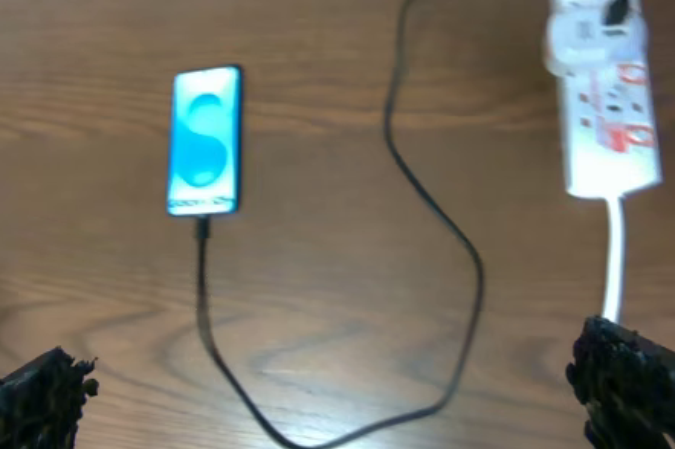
Using the camera on my hand, how far up or down is the white adapter @ (594, 49) from where I point? [millimetres] Answer: up 13mm
Does reaching the white adapter @ (594, 49) mean moving the hand left or right? Answer: right
What depth does the camera see the white adapter @ (594, 49) at? [millimetres] Answer: approximately 391mm
